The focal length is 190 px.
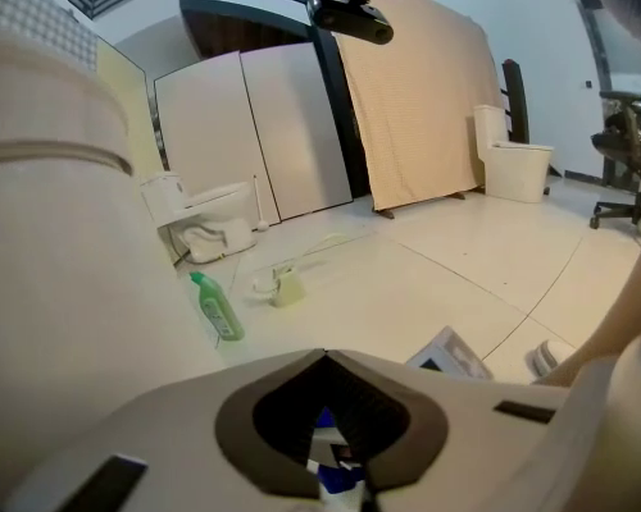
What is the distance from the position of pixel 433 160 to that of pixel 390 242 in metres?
0.798

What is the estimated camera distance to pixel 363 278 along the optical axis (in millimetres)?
678

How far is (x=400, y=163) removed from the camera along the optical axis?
44.41 inches

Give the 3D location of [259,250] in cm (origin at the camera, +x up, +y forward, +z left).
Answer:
(3.7, 117.9, 38.1)

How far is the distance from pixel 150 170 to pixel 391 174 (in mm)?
1726

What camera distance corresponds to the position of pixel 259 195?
1640mm

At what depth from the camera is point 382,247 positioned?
87.1 cm

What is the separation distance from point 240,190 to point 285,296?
0.868m

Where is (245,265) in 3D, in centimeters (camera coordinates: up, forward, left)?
(-5.1, 99.2, 40.1)

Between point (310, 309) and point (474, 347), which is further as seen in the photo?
point (310, 309)

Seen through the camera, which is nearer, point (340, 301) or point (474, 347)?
point (474, 347)

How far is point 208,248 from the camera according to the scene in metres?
1.207

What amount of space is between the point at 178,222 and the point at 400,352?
1.376 metres

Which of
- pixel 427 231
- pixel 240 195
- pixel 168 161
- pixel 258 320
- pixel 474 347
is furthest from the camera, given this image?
pixel 168 161

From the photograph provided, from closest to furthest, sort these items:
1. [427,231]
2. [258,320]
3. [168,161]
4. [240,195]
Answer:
[258,320] < [427,231] < [240,195] < [168,161]

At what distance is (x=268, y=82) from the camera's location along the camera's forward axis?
136.1cm

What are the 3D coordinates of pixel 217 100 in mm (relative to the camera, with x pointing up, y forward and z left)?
(1370, 1301, 884)

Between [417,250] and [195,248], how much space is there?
1326 mm

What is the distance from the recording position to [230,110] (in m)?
1.361

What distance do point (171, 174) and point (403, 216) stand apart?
5.054 feet

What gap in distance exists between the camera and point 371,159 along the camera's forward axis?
3.541ft

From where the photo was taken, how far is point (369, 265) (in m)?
0.749

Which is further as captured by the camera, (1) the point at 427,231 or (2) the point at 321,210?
(2) the point at 321,210
